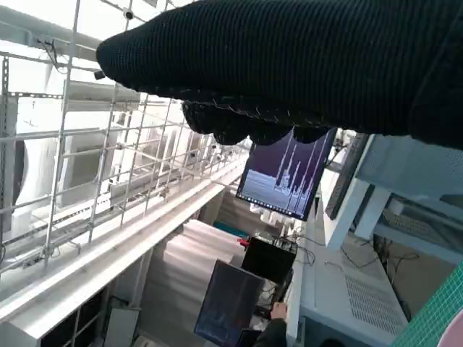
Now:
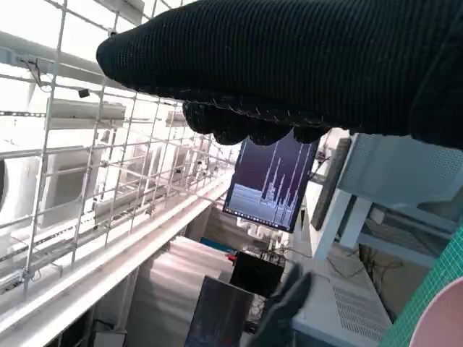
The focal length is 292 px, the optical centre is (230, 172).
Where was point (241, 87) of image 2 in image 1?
on the gripper
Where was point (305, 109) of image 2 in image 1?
on the gripper
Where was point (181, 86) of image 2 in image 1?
on the gripper
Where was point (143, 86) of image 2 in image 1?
on the gripper
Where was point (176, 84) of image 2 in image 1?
on the gripper
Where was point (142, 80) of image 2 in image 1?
on the gripper
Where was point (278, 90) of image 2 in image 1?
on the gripper
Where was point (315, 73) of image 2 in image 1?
on the gripper
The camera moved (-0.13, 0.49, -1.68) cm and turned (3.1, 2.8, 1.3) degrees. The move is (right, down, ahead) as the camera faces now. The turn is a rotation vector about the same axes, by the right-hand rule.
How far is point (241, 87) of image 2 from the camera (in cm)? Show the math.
Same point in image 1: it moves with the camera, so can't triangulate
Depth ≈ 6.8 cm
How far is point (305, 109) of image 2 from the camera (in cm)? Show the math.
Same point in image 1: it moves with the camera, so can't triangulate
Depth ≈ 6.6 cm
